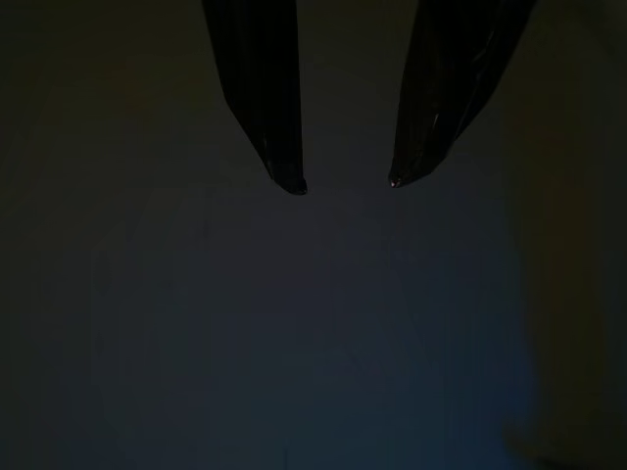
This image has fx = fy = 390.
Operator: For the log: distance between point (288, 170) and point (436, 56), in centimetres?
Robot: About 3.9 cm apart.
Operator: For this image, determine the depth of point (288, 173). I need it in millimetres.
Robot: That's 92 mm.
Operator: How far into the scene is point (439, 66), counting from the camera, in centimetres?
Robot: That's 7.6 cm.
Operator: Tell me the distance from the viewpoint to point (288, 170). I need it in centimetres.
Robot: Its depth is about 9.1 cm.
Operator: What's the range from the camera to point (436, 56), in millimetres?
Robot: It's roughly 76 mm from the lens.
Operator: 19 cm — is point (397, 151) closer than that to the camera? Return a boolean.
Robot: true
